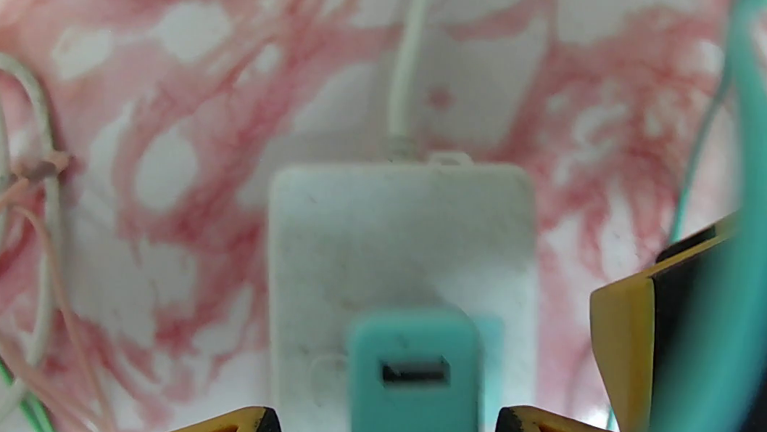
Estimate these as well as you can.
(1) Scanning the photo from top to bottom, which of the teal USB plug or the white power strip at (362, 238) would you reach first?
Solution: the white power strip
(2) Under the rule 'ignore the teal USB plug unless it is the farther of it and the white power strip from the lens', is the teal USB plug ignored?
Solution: yes
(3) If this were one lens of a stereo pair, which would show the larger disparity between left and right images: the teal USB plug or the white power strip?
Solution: the teal USB plug
